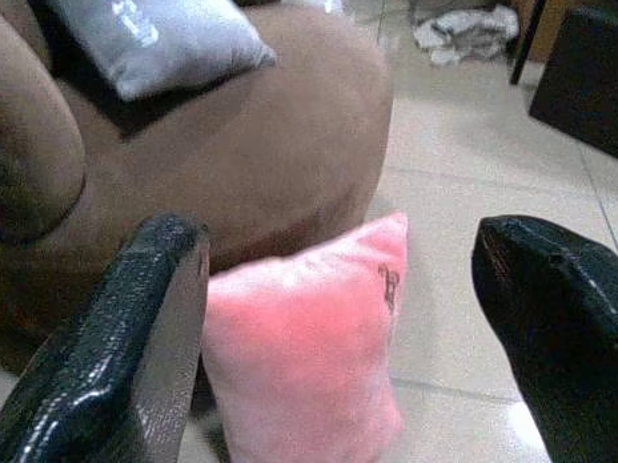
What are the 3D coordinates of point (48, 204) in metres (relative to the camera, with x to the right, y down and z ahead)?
(-0.274, -0.029, 0.565)

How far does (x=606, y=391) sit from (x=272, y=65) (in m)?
0.78

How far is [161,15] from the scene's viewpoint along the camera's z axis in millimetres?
638

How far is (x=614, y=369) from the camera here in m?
0.07

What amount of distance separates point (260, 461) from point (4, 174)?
0.43 meters

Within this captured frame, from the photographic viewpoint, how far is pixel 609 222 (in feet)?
3.94

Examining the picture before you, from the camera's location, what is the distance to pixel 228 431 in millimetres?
670

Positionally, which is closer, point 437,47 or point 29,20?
point 29,20

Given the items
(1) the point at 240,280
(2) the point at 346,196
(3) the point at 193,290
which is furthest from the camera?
(2) the point at 346,196

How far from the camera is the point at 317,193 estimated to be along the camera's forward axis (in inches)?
26.85

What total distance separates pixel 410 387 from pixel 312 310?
38.2 centimetres

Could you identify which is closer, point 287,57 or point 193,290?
point 193,290

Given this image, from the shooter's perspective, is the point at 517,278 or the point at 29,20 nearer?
the point at 517,278

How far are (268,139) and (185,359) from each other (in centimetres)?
62.3

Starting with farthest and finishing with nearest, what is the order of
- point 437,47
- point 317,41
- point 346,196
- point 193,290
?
point 437,47 → point 317,41 → point 346,196 → point 193,290

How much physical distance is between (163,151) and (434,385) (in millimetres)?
566

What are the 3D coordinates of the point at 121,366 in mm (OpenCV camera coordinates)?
(-21, 15, 60)

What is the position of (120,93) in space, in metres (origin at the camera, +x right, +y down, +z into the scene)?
(-0.217, -0.158, 0.609)

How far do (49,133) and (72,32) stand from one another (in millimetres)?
202

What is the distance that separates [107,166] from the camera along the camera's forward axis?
0.65 meters

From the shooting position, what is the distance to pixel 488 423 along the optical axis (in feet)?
2.80

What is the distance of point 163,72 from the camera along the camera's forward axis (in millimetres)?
630

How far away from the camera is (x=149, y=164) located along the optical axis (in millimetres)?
646
